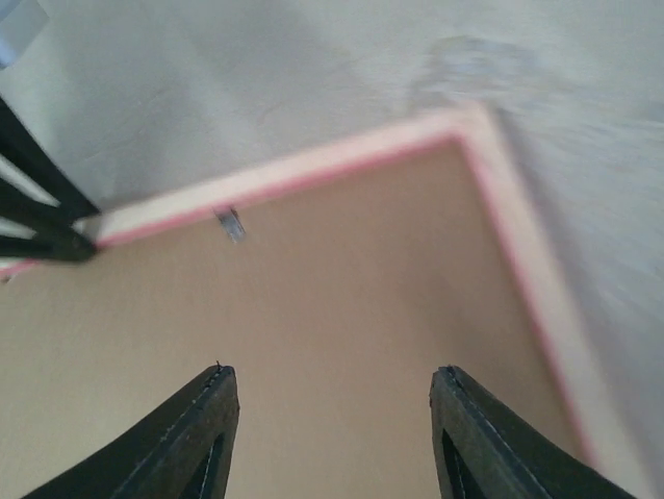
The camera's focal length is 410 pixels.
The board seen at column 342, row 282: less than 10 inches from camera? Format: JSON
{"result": true}

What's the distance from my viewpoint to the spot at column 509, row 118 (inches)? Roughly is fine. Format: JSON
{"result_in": 8}

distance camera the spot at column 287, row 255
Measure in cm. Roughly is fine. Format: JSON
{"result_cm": 20}

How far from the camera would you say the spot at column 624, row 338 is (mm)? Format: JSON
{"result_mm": 165}

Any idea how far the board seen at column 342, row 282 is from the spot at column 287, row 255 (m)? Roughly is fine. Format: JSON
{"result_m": 0.03}

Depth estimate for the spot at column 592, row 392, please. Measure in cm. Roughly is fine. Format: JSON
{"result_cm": 16}

